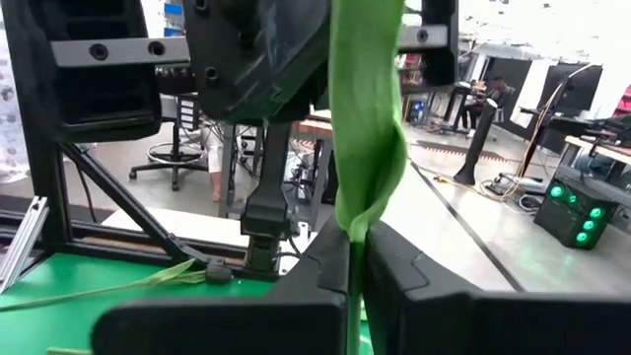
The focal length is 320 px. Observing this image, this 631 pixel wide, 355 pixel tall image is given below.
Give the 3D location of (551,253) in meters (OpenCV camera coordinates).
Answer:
(1.903, 0.629, 2.539)

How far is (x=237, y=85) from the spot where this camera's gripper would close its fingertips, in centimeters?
7.0

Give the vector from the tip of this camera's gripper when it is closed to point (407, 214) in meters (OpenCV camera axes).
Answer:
(0.811, 0.324, 2.696)

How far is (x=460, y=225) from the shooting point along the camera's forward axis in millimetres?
2756

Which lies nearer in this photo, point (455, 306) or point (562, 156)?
point (455, 306)

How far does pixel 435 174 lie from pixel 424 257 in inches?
162.64

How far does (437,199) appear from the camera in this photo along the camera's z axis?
3.20 metres

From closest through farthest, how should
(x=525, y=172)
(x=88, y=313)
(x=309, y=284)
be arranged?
1. (x=309, y=284)
2. (x=88, y=313)
3. (x=525, y=172)

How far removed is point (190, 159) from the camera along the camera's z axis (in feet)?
9.53

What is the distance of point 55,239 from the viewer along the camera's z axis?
1.799 ft

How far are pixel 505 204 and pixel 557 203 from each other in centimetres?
51.9

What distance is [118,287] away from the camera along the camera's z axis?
0.51 m

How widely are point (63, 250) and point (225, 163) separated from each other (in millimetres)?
1332

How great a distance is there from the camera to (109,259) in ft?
1.87

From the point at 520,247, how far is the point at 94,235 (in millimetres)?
2899

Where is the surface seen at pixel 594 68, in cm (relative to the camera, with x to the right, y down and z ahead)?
(273.6, -104.1, 309.9)

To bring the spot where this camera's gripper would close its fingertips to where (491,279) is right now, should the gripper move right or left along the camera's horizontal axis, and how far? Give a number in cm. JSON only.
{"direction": "right", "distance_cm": 116.5}

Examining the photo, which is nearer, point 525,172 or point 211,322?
point 211,322

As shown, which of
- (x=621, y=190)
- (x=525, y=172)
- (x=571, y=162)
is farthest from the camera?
(x=525, y=172)

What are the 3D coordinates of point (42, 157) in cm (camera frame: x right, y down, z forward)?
(-42.2, -2.8, 49.4)

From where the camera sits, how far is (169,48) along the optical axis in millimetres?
126

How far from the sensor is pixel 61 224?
0.54m

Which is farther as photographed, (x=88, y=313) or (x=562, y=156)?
(x=562, y=156)

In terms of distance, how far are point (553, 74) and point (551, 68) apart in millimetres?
94

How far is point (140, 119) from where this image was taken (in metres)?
0.13

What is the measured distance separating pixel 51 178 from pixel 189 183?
2230 millimetres

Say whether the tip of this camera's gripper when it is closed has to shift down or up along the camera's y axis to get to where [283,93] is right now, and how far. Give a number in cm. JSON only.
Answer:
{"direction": "up", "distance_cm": 4.9}
